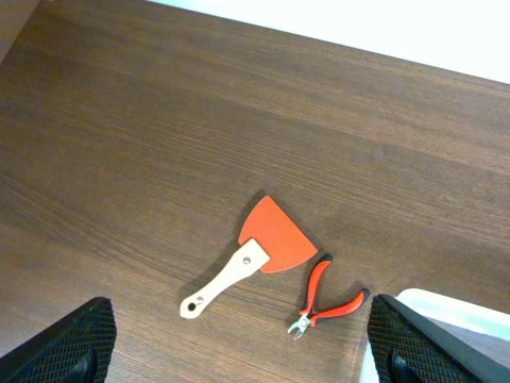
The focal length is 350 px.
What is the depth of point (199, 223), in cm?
47.2
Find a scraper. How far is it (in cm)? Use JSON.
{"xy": [277, 248], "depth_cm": 44.7}
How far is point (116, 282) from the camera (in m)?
0.46
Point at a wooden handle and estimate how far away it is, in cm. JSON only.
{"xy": [249, 259], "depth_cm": 44.2}
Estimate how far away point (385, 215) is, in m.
0.46
